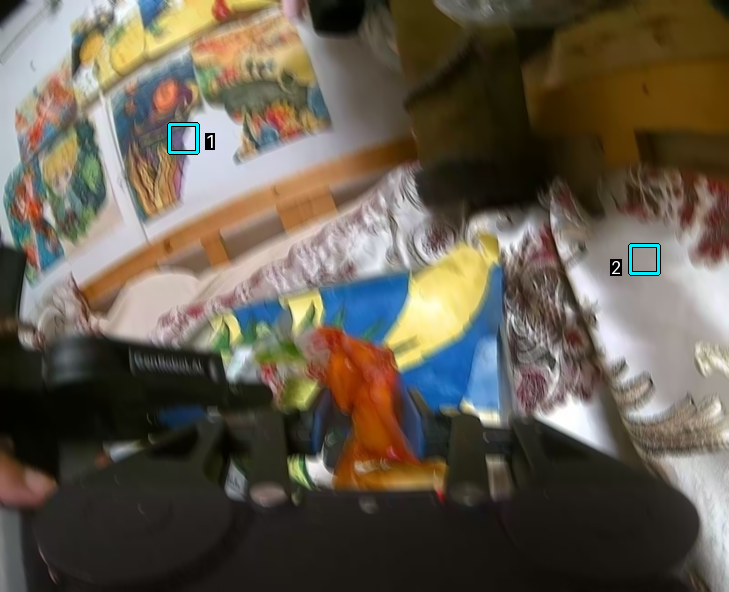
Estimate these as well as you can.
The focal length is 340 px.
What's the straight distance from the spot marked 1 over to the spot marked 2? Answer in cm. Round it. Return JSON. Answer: {"estimate_cm": 88}
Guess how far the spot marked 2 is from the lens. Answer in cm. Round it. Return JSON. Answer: {"estimate_cm": 14}
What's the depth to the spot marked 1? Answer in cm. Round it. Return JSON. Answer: {"estimate_cm": 65}
